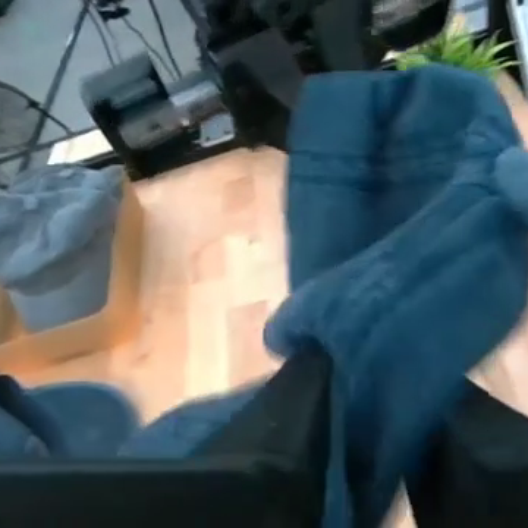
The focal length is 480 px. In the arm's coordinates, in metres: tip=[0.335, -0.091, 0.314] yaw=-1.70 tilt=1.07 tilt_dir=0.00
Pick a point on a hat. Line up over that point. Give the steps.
Hat: at (420, 251)
Spot straight below the gripper: (348, 351)
Error right in the image: about 0.018 m
Error up in the image: about 0.003 m
Image right, in the arm's axes = (cos(yaw), sin(yaw)) = (cos(-1.70), sin(-1.70)) = (-0.129, -0.992)
Image up, in the arm's axes = (-sin(yaw), cos(yaw)) = (0.992, -0.129)
Move = error right * image right + error up * image up = 0.018 * (-0.129, -0.992) + 0.003 * (0.992, -0.129) = (0.001, -0.018) m
New position = tip + move = (0.335, -0.091) + (0.001, -0.018) = (0.336, -0.109) m
Distance to move = sqrt(0.001^2 + (-0.018)^2) = 0.018 m
Lined up already (within 0.02 m)? 0.018 < 0.02, so yes
